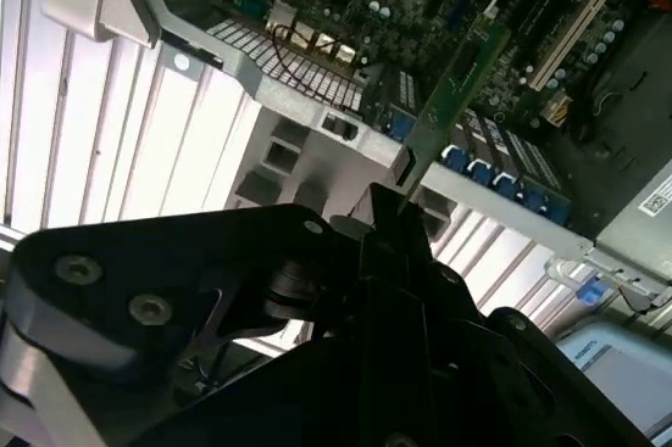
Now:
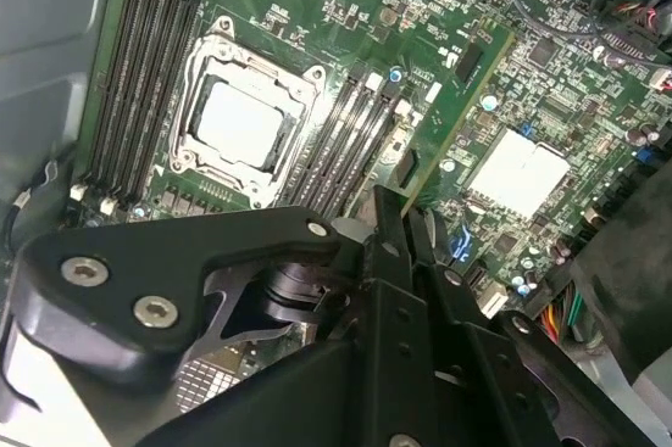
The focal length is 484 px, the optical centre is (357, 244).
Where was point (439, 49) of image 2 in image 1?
out of view
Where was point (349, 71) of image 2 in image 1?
out of view
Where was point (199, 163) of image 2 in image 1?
out of view
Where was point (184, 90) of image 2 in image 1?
out of view
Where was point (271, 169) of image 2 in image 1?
out of view
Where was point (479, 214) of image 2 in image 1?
out of view
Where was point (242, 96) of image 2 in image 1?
out of view
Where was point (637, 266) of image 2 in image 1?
out of view
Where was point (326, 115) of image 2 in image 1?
out of view
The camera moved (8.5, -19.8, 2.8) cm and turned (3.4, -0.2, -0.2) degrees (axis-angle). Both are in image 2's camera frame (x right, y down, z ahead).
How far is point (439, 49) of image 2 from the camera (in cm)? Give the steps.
Same point in image 1: out of view, so can't triangulate
Depth by eye ≈ 26.0 cm
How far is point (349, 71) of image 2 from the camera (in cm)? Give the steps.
Same point in image 1: out of view, so can't triangulate
Depth by eye ≈ 26.9 cm
